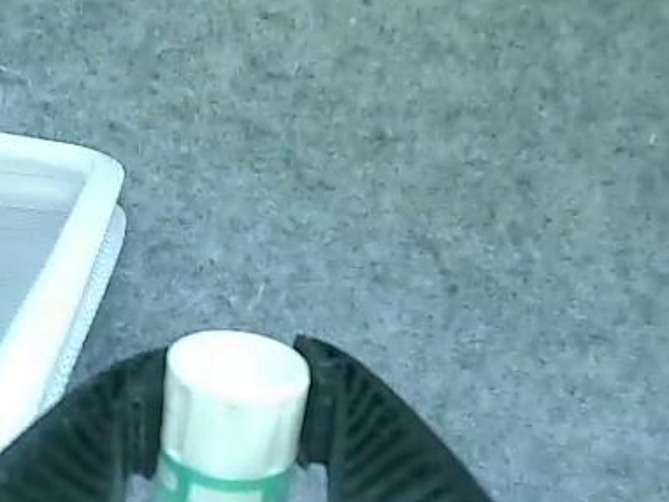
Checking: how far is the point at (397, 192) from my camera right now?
25.5 centimetres
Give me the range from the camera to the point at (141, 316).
24.9 centimetres
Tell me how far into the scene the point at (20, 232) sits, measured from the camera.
24.6 centimetres
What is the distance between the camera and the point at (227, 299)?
25.1 centimetres
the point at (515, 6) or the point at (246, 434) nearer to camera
the point at (246, 434)
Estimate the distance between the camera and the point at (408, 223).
25.5 centimetres
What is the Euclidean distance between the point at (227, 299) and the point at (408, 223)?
6.3 centimetres
